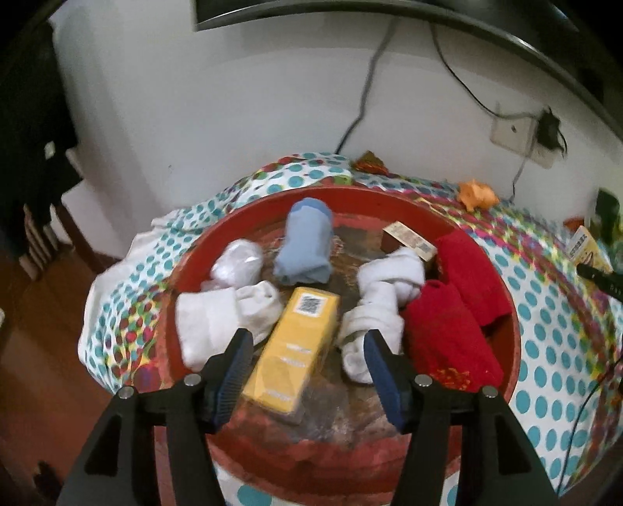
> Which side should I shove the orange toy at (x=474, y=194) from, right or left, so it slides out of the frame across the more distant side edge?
right
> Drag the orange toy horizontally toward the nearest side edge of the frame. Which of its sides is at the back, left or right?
left
